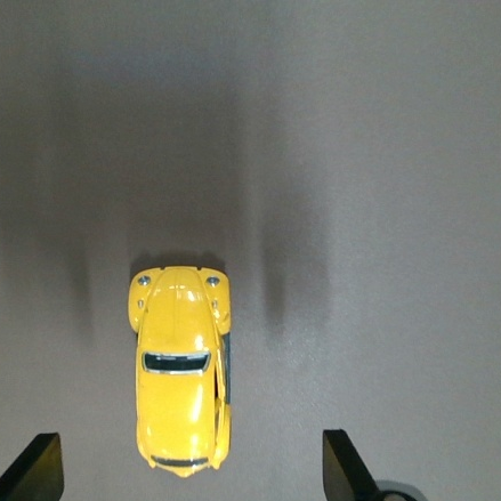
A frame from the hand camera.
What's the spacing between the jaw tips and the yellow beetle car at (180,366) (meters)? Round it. 0.03 m
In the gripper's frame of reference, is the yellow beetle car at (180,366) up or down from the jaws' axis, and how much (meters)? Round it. 0.02 m up
